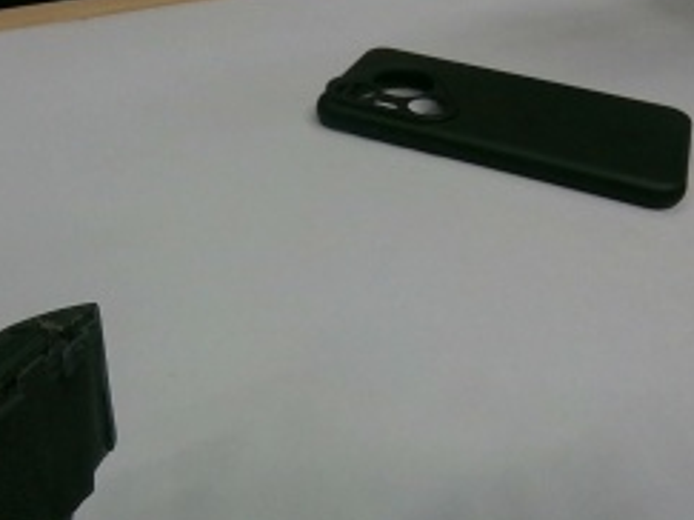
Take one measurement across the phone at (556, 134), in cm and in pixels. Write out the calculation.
Actual size ≈ 16.3 cm
Edges: (327, 86), (687, 163)
Size in pixels = √((687 − 327)² + (163 − 86)²) = 368 px
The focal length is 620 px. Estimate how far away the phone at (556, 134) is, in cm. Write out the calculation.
Depth = focal length × actual size ÷ size in pixels = 620 × 16.3 ÷ 368 = 27.5 cm
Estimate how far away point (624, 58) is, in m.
0.354
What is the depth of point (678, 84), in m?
0.333
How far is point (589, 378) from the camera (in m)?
0.189
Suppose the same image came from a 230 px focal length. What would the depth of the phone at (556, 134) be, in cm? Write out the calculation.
Depth = focal length × actual size ÷ size in pixels = 230 × 16.3 ÷ 368 = 10.2 cm
